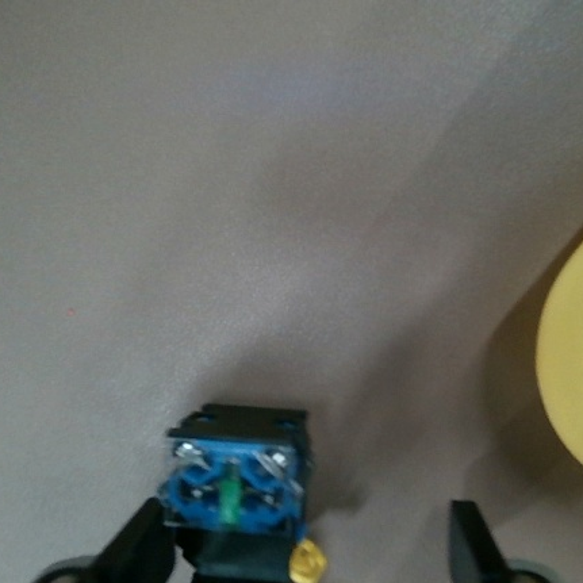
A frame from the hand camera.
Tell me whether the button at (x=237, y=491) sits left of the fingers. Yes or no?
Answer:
yes
